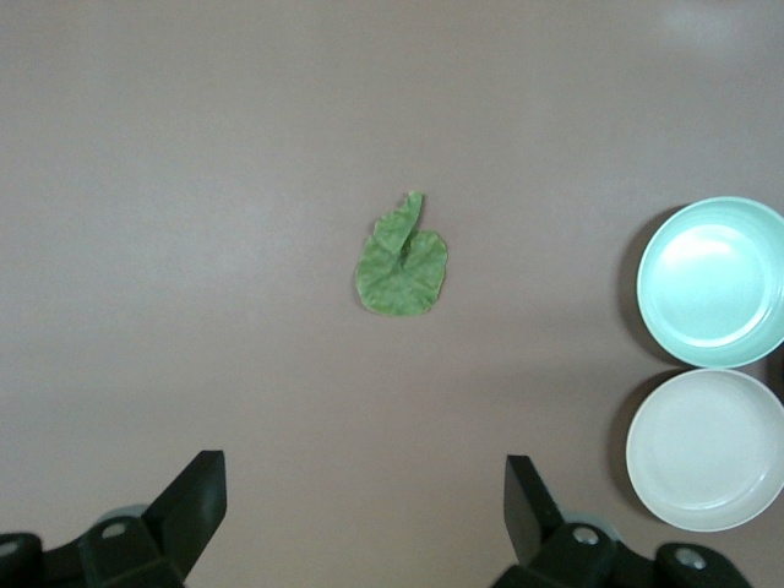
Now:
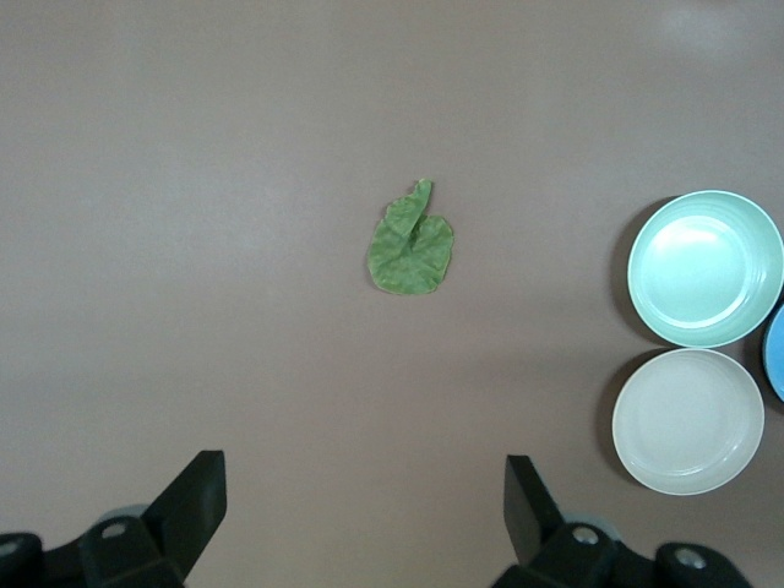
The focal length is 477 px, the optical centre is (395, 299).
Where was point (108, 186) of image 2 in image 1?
[77, 206]
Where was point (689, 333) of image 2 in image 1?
[706, 352]
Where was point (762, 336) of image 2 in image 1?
out of view
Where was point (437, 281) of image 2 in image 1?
[431, 300]
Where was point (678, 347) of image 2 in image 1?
[694, 367]
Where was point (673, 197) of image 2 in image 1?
[683, 206]
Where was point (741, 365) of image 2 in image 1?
[766, 386]
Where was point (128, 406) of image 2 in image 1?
[99, 441]
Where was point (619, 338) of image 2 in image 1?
[630, 358]
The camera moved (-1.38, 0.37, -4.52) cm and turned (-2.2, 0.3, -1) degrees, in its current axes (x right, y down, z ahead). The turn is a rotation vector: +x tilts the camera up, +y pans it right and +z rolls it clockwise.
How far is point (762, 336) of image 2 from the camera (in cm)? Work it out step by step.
Same point in image 1: out of view, so can't triangulate
Estimated depth ≈ 60.7 cm
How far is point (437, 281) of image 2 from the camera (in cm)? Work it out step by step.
Same point in image 1: (431, 300)
Lens distortion: small
Without the rotation = (431, 300) rotated by (2.2, -0.3, 1) degrees = (429, 282)
Shift in x = 429 - 437 = -8 px, too small to triangulate
Estimated depth ≈ 61.0 cm
